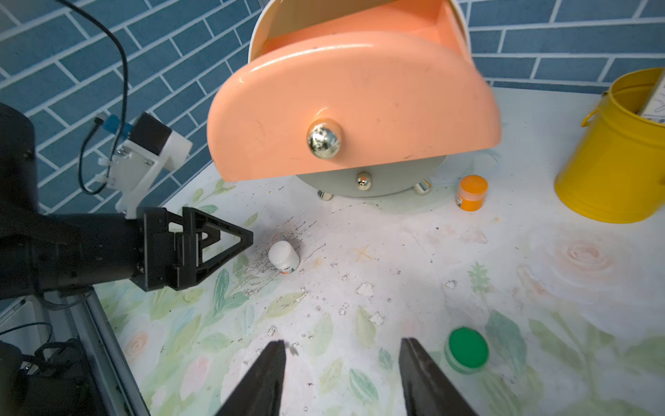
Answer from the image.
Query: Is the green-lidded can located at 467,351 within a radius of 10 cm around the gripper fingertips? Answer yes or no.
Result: No.
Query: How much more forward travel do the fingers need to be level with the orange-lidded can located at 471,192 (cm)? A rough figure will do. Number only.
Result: 22
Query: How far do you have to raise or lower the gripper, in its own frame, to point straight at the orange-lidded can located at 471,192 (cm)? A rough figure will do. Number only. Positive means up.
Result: -2
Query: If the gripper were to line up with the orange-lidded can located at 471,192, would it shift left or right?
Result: right
